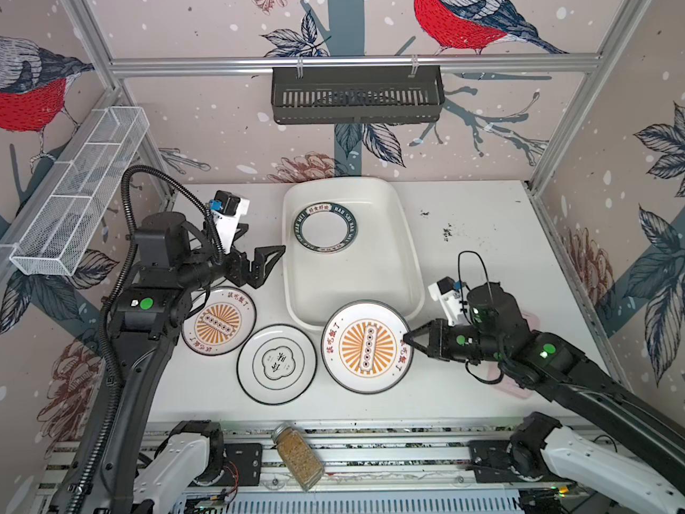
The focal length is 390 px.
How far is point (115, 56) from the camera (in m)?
0.938
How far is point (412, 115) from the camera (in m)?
0.926
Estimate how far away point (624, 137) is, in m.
0.873
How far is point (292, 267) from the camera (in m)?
1.035
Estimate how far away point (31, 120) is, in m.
0.739
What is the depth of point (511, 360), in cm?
57.1
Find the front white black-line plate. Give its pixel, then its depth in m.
(277, 364), 0.871 m
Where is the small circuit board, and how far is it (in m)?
(196, 507), 0.719 m
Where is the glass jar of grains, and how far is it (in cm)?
(306, 468), 70.1 cm
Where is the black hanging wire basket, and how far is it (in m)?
(414, 93), 0.961 m
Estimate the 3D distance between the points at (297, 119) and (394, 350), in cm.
56.5
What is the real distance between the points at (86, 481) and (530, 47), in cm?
113.1
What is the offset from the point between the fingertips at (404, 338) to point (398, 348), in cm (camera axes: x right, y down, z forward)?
-1.2, 1.8, -0.4
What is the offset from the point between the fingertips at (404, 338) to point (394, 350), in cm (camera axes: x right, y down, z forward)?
-1.9, 2.2, -0.6
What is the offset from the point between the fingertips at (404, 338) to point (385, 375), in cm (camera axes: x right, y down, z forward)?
-4.0, 6.2, -2.5
